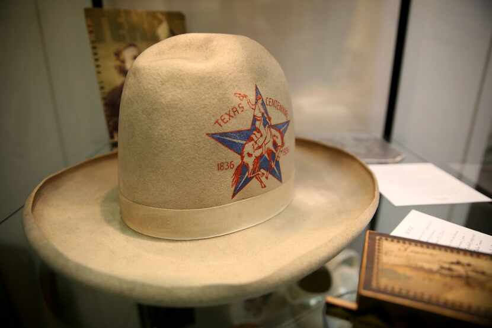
Seen from the camera, the creased hat crown seen at (204, 137) lies at a depth of thirty-five centimetres.
The camera is separated from the wide hat brim by thirty-four centimetres.
Along the camera's viewing axis, the beige felt cowboy hat is thirty-six centimetres out.
The hat band has a depth from the camera of thirty-seven centimetres.
The Euclidean distance from the creased hat crown seen at (204, 137) to the hat band seen at (205, 216) measures eight centimetres.
Seen from the camera, the surface at (185, 198) lies at a depth of thirty-six centimetres.
